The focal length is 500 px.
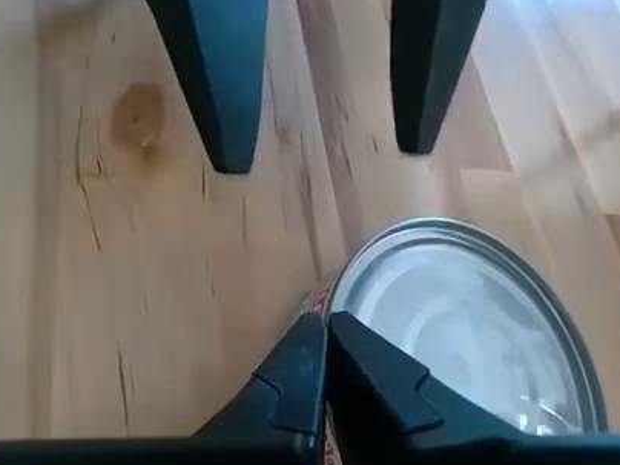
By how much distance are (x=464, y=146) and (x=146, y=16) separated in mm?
135

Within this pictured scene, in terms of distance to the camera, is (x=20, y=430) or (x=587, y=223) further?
(x=587, y=223)

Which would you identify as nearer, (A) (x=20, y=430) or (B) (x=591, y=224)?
(A) (x=20, y=430)

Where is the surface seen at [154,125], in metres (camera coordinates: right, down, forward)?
(-0.051, -0.035, 0.162)

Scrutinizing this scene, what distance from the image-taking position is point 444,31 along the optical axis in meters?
0.094

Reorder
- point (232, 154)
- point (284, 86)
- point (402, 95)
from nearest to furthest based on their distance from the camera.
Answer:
point (402, 95), point (232, 154), point (284, 86)

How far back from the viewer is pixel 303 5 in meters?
0.215

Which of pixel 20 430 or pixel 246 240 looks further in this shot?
pixel 246 240

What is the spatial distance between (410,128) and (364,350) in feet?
0.145

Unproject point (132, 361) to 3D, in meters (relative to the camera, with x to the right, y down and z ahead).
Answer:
(-0.047, 0.034, 0.128)

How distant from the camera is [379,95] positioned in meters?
0.208

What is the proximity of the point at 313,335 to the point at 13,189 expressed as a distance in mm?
100

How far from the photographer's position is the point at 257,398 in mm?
67

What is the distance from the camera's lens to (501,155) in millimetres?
219

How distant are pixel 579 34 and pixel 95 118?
0.268 meters

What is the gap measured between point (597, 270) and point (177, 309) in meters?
0.171

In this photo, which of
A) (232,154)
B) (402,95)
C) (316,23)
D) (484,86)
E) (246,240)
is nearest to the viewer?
(402,95)

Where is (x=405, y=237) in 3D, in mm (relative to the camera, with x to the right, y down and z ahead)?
(25, 1, 135)

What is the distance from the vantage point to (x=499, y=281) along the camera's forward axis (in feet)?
0.472

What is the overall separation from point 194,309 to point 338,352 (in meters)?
0.064

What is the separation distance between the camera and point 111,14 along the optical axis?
0.575 ft

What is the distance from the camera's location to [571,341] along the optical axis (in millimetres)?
146

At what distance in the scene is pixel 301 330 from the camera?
9.4 cm
